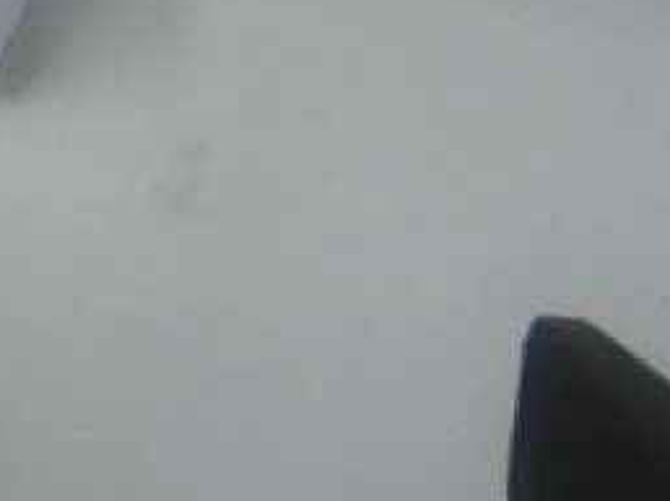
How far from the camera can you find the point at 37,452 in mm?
431

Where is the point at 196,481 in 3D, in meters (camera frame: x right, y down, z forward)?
(-0.045, 0.074, 0.431)

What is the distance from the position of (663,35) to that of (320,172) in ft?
0.60

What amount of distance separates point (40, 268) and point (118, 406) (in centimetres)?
6.7

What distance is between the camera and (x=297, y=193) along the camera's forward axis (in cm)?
51.8

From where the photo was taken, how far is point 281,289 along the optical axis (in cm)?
48.6

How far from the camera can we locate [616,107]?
0.57m

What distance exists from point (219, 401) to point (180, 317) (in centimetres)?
3.7

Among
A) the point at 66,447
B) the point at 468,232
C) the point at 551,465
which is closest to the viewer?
the point at 551,465

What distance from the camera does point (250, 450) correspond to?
440 millimetres

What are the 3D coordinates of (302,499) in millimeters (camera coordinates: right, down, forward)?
(-11, 78, 432)

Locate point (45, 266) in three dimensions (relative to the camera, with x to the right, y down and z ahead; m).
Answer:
(-0.108, 0.007, 0.481)

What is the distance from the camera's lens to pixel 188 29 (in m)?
0.58

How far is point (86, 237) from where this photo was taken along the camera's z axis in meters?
0.49

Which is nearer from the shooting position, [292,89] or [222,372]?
[222,372]

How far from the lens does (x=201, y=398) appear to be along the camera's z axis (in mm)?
451

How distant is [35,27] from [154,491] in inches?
9.37

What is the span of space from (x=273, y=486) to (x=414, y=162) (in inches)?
6.32

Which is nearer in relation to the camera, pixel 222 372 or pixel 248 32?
pixel 222 372

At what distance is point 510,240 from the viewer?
514mm

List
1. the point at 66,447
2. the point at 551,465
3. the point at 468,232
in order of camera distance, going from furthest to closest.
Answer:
the point at 468,232 > the point at 66,447 > the point at 551,465

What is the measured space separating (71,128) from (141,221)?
0.06 metres

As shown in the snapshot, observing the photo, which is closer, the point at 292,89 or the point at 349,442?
the point at 349,442
